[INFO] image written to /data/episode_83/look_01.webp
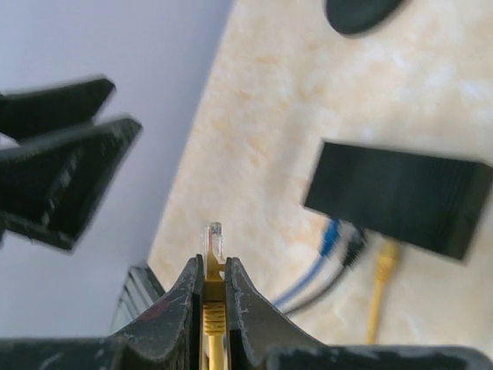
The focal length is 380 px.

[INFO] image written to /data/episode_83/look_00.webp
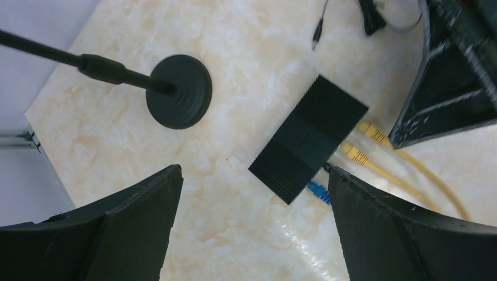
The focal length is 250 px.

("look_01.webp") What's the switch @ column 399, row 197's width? Looks like 6.2 centimeters.
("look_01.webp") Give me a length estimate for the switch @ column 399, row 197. That's around 13.6 centimeters.
